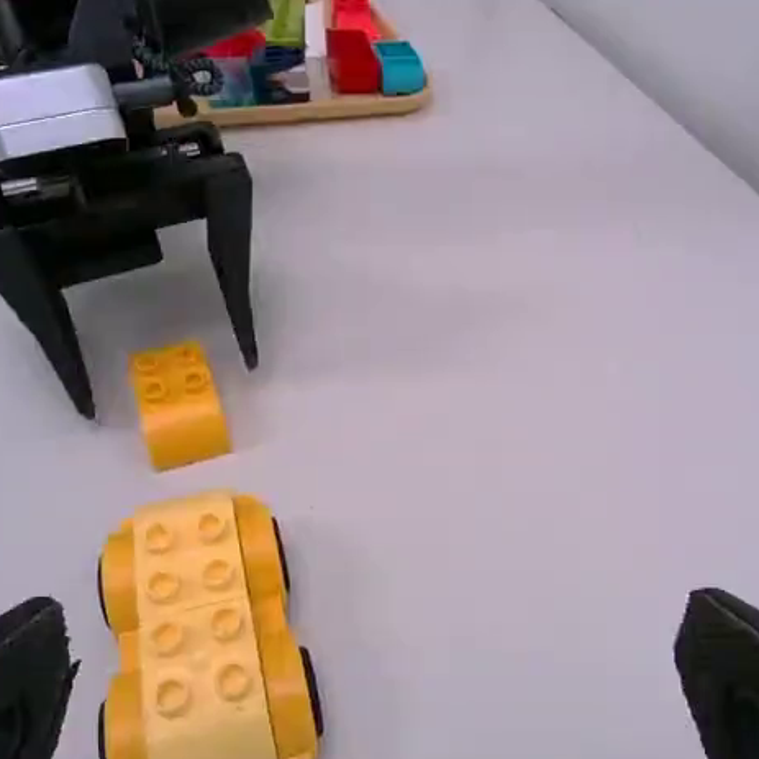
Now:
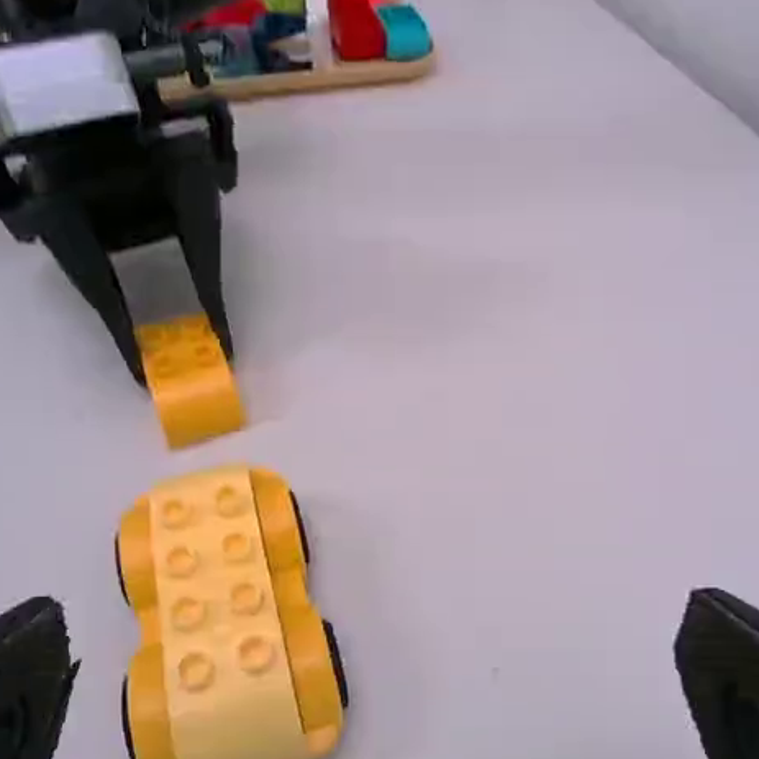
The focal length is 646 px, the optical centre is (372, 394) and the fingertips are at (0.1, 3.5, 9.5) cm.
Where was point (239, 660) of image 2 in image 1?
[217, 687]
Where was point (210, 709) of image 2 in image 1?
[186, 736]
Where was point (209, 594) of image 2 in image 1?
[189, 619]
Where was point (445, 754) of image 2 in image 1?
out of view
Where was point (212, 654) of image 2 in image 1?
[190, 681]
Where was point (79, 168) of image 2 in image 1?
[76, 196]
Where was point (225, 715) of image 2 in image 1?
[201, 743]
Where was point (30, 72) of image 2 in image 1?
[20, 100]
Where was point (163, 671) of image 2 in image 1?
[140, 696]
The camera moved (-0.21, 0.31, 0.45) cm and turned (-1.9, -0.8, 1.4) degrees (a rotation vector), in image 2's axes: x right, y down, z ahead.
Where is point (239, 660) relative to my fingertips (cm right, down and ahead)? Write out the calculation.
In image 1: (217, 687)
Lens distortion: small
Without the rotation = (217, 687) rotated by (1.9, 0.8, -1.4) degrees = (235, 664)
Disparity in x = 235 - 239 = -4 px, too small to triangulate
Depth ≈ 16.9 cm
Right of the camera = (x - centre x) * depth / focal length = (239 - 372) * 16.9 / 646 = -3.5 cm
Down from the camera = (y - centre y) * depth / focal length = (660 - 394) * 16.9 / 646 = 7.0 cm
From the fingertips = (right, down, depth) - fingertips = (-3.5, 7.0, 16.9) - (0.1, 3.5, 9.5) = (-3.6, 3.5, 7.4) cm
Would the fingertips close on that exact spot? no
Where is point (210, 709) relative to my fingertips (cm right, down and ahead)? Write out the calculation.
In image 1: (186, 736)
Lens distortion: small
Without the rotation = (186, 736) rotated by (1.9, 0.8, -1.4) degrees = (207, 712)
Disparity in x = 207 - 210 = -3 px, too small to triangulate
Depth ≈ 16.5 cm
Right of the camera = (x - centre x) * depth / focal length = (210 - 372) * 16.5 / 646 = -4.1 cm
Down from the camera = (y - centre y) * depth / focal length = (709 - 394) * 16.5 / 646 = 8.0 cm
From the fingertips = (right, down, depth) - fingertips = (-4.1, 8.0, 16.5) - (0.1, 3.5, 9.5) = (-4.2, 4.5, 7.0) cm
Would the fingertips close on that exact spot? no
